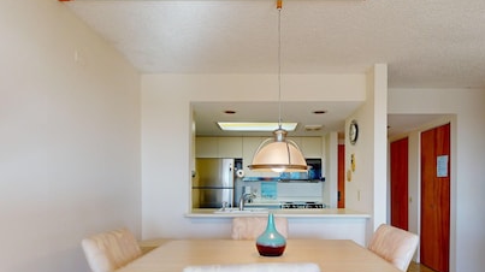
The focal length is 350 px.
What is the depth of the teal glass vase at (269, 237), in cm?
199.2
